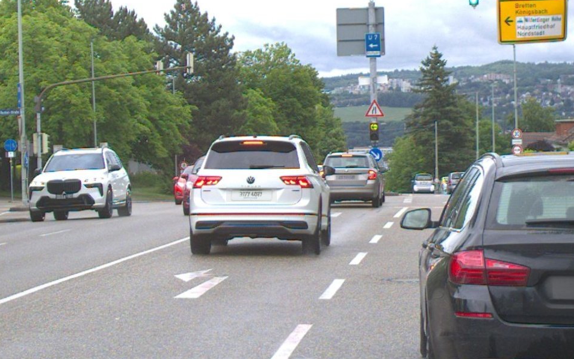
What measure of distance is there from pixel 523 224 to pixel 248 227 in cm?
1728

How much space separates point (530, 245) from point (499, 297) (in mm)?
311

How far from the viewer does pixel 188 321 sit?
17.8m

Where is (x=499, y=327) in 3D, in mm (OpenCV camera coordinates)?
(1061, 732, 10341)

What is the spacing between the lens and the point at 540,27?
193ft

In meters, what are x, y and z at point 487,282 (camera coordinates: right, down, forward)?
(1.01, 0.52, 10.45)

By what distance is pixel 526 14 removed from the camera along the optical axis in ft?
193

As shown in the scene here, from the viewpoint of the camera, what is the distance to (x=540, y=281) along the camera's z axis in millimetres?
10323

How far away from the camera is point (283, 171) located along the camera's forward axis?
91.3 feet

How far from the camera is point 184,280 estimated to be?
903 inches

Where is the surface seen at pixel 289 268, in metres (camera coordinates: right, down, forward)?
(0.03, 1.09, 25.50)

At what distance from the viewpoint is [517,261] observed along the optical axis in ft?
34.1

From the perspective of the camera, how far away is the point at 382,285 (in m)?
22.4

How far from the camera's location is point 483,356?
405 inches
